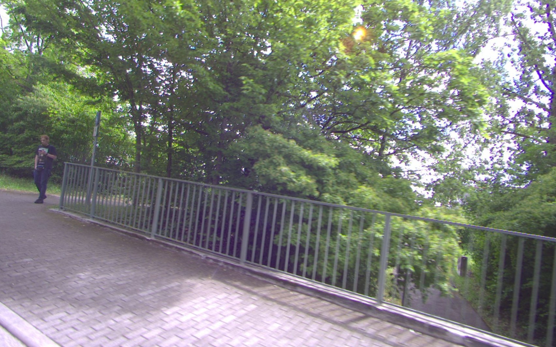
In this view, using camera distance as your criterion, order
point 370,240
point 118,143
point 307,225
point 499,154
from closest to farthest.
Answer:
1. point 370,240
2. point 307,225
3. point 118,143
4. point 499,154

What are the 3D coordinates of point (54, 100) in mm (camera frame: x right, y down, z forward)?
(-8631, -2708, 12115)

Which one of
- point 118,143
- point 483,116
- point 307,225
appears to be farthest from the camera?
point 118,143

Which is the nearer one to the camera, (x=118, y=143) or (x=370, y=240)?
(x=370, y=240)

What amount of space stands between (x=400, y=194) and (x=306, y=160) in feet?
7.77

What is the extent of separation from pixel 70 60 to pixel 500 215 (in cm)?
1446

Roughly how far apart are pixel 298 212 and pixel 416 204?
240cm

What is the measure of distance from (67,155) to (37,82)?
122 inches

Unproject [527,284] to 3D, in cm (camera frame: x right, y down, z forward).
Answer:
(910, 392, 1200)

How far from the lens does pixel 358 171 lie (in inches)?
248

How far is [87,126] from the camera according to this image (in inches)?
501

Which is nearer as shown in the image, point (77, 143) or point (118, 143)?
point (77, 143)

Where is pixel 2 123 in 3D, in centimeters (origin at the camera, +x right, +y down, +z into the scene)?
(-1109, -195, 1255)

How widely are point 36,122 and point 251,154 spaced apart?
39.6 feet

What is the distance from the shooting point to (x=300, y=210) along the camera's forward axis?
519 centimetres

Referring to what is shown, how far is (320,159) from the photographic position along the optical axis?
198 inches

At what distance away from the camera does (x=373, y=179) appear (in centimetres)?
680

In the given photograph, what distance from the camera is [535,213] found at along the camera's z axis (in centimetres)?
974

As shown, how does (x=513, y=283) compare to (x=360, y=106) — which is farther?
(x=513, y=283)

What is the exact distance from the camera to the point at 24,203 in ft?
26.9

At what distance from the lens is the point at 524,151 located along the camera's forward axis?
15.1 metres

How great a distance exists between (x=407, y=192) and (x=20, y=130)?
48.3 feet

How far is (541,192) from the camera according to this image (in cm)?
1095
